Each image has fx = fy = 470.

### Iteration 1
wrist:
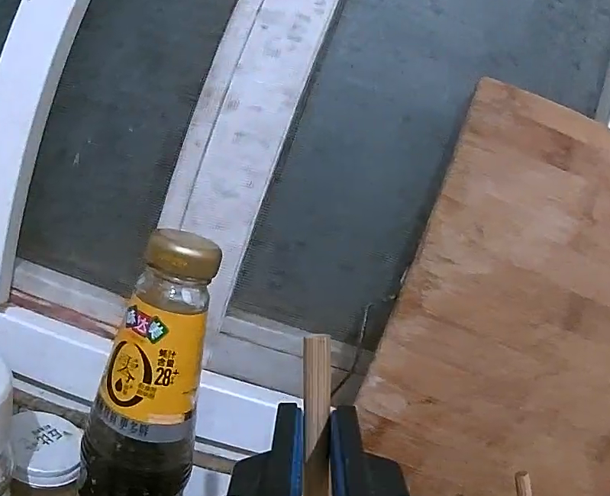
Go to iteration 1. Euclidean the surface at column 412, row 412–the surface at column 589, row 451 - 0.11 m
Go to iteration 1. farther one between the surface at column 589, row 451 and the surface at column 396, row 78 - the surface at column 396, row 78

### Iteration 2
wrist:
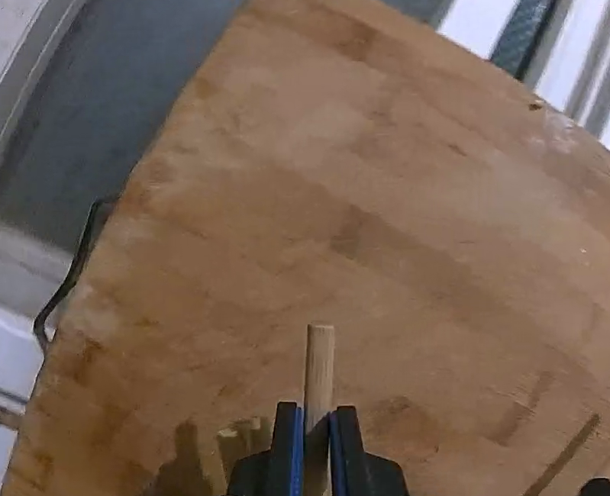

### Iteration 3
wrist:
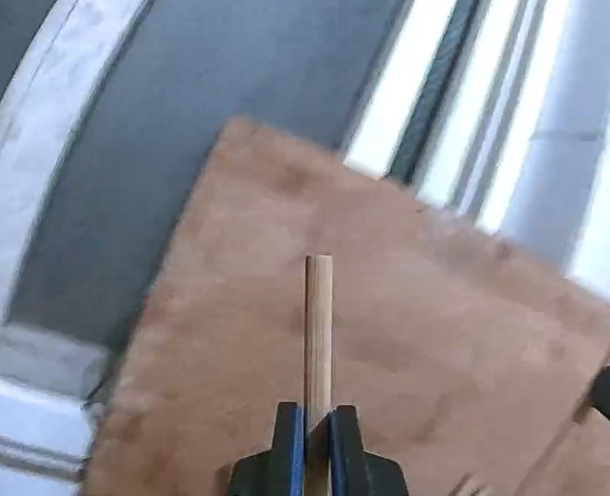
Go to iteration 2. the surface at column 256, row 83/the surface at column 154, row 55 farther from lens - the surface at column 154, row 55
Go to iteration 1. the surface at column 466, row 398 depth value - 0.24 m
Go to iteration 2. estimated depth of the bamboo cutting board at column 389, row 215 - 0.21 m
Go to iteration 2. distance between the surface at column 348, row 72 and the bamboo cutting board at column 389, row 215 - 0.07 m
